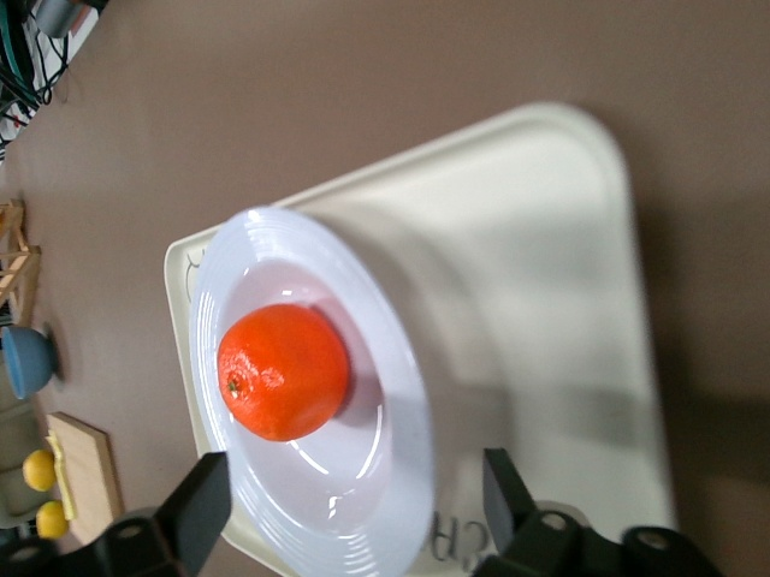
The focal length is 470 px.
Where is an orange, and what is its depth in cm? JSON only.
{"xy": [282, 357], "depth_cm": 24.7}
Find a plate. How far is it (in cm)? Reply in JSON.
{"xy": [338, 498], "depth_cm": 29.9}
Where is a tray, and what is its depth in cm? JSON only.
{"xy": [493, 231], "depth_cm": 20.3}
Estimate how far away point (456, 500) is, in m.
0.240
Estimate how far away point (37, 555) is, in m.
0.096
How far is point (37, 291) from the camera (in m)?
0.831
